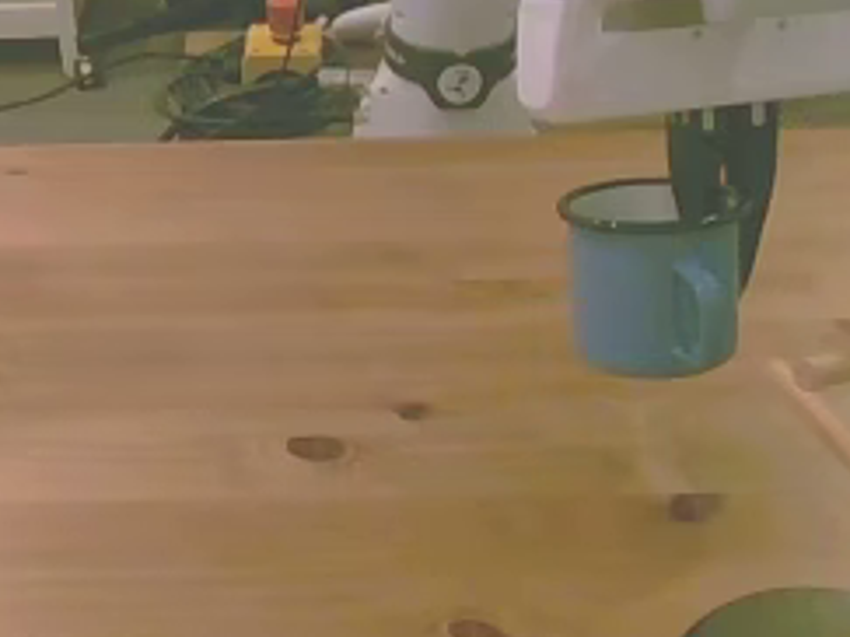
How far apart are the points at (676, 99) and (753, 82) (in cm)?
4.0
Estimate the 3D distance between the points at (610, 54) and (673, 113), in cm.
5.3
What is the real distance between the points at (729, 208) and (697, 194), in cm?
1.7
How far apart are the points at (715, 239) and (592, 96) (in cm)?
10.0
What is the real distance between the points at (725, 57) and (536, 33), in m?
0.093
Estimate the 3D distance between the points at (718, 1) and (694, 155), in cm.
7.3
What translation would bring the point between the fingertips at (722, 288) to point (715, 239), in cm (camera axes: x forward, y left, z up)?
-1.7, 0.9, 2.4
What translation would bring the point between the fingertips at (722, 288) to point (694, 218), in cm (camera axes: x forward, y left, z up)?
-1.0, 1.7, 3.5
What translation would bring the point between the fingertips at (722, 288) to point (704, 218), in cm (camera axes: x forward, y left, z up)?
-2.0, 1.5, 3.4
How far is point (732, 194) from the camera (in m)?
0.667
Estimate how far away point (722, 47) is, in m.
0.641
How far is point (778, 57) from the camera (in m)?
0.648
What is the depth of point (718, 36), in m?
0.640
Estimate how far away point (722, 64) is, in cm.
64.2
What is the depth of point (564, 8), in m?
0.614
